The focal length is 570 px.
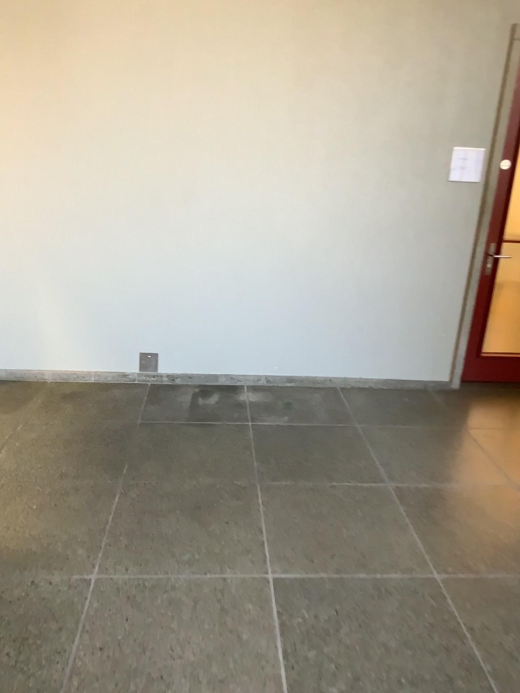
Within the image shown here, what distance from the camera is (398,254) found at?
13.2ft

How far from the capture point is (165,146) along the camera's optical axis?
3.67 m

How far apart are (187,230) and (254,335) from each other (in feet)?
2.90

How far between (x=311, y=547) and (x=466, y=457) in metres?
1.28

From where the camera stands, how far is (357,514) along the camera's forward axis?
2.73 meters

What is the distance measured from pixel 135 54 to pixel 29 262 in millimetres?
1493

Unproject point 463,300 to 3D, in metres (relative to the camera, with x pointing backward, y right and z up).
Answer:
(-4.14, 1.47, 0.28)

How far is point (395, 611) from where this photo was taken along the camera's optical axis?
7.06 feet

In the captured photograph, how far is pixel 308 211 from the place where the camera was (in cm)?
388

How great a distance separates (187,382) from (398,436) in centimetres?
154

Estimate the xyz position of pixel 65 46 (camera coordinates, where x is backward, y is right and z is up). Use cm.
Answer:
(-345, -117, 176)

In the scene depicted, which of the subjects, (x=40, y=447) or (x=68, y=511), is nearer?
(x=68, y=511)

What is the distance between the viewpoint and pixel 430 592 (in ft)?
7.40

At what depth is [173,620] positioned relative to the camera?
205cm

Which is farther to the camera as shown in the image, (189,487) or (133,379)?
(133,379)

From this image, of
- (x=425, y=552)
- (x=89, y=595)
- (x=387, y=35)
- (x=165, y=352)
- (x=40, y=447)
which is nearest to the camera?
(x=89, y=595)

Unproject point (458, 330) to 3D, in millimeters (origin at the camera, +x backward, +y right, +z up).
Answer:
(-4207, 1457, 63)

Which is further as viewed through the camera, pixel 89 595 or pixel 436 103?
pixel 436 103

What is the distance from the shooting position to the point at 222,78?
3.58 m

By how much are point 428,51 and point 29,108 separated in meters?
2.51

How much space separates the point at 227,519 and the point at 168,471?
20.4 inches

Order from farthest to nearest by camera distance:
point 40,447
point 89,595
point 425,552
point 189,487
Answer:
point 40,447
point 189,487
point 425,552
point 89,595

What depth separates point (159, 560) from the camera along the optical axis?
233 centimetres
